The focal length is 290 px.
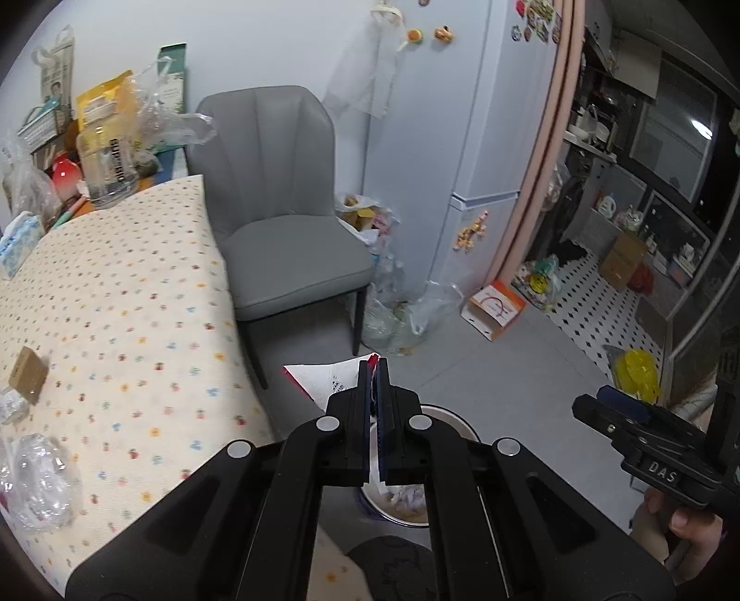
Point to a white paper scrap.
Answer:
(324, 377)

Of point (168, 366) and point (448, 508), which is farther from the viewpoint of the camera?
point (168, 366)

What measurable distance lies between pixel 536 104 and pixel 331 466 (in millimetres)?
1190

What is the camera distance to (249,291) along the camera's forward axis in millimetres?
658

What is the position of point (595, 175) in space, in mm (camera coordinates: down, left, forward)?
(-957, -1788, 1562)

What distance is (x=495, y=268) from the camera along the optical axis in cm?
130.8

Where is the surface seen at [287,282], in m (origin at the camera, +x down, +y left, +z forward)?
(-0.036, 0.208, 0.699)

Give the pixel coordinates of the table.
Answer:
(116,301)

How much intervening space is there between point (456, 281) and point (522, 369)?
0.498m

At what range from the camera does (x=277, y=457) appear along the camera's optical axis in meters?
0.071

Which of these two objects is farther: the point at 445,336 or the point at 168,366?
the point at 445,336

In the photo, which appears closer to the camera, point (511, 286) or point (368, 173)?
point (368, 173)

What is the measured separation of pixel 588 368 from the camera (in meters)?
1.122

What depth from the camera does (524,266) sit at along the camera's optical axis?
1479mm

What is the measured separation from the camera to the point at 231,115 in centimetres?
68.4

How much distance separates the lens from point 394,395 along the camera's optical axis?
3.80 inches

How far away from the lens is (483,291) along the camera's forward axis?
1.279 metres

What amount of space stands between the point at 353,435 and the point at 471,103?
895 millimetres

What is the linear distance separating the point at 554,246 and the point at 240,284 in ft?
6.414
